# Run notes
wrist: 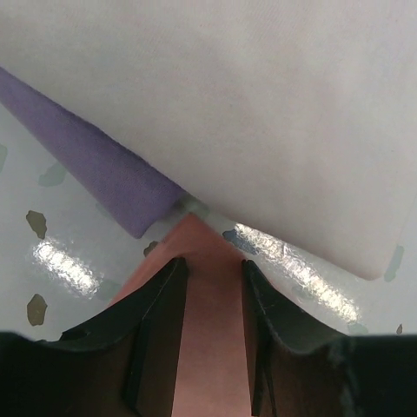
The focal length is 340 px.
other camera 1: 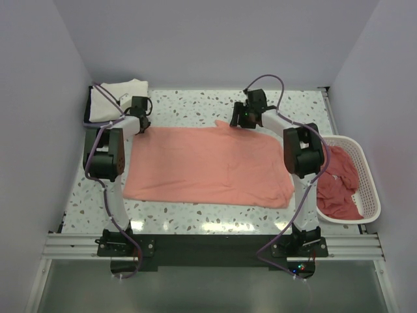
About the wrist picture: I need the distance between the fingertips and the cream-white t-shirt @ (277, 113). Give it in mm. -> 79 millimetres
